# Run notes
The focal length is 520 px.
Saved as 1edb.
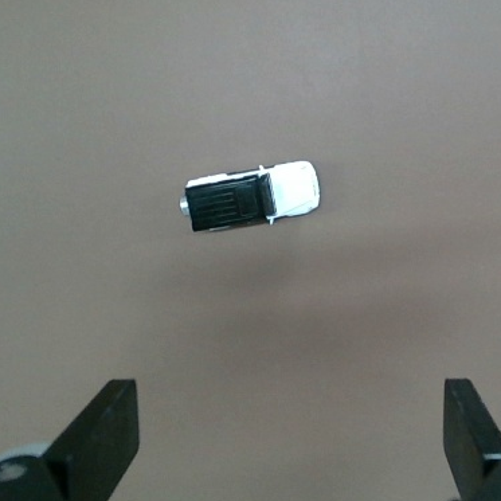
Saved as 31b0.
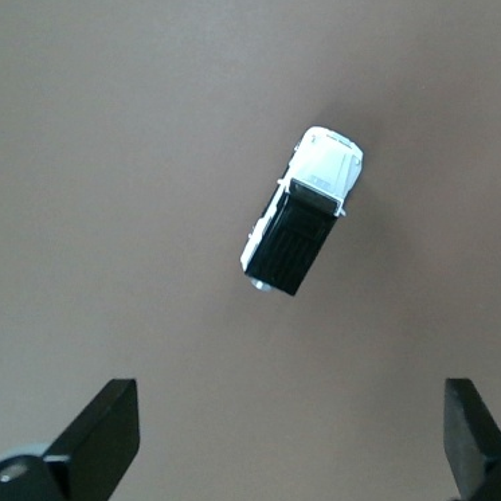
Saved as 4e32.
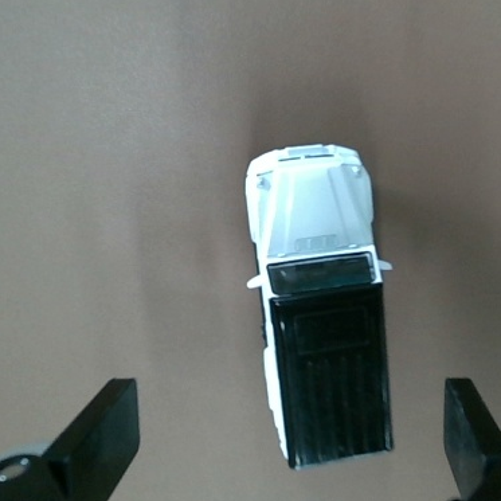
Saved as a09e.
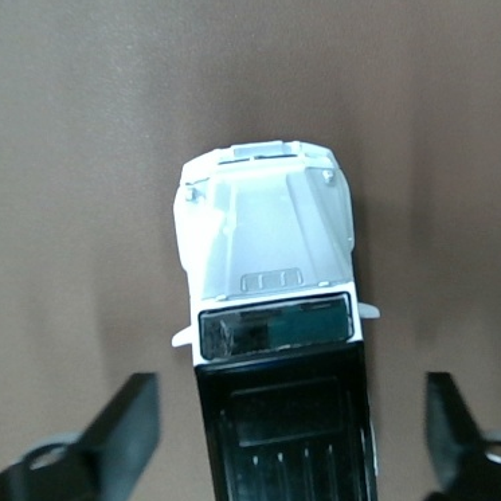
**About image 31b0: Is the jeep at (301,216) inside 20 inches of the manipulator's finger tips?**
Yep.

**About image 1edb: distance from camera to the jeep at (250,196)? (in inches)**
Close to 19.2 inches.

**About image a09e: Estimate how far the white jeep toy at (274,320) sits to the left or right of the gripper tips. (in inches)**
Looks like 0.1 inches left.

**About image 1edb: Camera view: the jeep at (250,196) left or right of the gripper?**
The answer is left.

